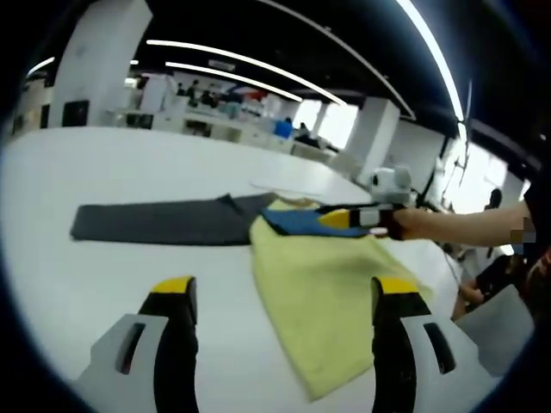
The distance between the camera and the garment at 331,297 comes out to 9 inches.
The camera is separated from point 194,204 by 13 inches.
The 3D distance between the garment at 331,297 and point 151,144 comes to 29 inches.
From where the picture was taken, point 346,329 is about 7 inches away.
